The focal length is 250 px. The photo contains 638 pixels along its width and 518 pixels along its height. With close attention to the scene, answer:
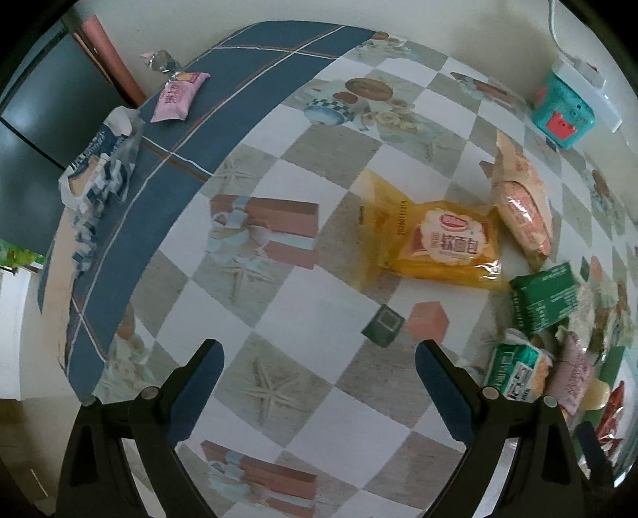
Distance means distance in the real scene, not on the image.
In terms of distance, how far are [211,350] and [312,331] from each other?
7.9cm

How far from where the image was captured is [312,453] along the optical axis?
14.2 centimetres

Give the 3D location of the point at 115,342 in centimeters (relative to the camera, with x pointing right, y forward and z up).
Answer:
(-20.0, 17.3, -6.7)

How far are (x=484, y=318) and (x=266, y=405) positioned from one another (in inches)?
6.79

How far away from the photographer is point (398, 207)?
13.0 cm

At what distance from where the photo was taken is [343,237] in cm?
17.5

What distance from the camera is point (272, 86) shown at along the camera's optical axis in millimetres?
224

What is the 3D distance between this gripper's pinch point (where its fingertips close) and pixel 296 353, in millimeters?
38

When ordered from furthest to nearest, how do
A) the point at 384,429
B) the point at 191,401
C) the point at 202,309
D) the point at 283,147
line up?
the point at 283,147, the point at 202,309, the point at 384,429, the point at 191,401

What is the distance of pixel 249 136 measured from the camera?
207mm

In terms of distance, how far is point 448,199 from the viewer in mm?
174

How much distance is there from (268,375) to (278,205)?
128 millimetres

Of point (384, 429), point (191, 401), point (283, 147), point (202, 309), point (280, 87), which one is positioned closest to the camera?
point (191, 401)

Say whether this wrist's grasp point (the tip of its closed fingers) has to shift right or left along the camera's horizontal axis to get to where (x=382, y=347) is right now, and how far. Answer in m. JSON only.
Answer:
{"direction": "right", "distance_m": 0.043}

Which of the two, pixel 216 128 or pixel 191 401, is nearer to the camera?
pixel 191 401

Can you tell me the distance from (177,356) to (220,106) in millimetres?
271

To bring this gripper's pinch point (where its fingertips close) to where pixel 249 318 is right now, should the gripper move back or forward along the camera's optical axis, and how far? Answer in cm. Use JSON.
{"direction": "forward", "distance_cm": 3.7}

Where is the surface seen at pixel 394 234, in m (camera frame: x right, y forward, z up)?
(0.042, 0.131, 0.022)

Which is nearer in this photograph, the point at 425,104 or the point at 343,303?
the point at 343,303

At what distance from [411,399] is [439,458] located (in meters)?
0.063

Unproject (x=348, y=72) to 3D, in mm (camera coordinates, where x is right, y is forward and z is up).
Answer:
(37, 221, 243)

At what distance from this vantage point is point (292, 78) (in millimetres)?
225

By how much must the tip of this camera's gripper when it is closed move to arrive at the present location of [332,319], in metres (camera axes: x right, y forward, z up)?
(0.010, 0.032, 0.004)

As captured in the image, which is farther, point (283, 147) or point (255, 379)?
point (283, 147)

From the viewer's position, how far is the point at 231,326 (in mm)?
168

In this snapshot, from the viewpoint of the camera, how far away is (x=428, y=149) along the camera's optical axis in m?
0.186
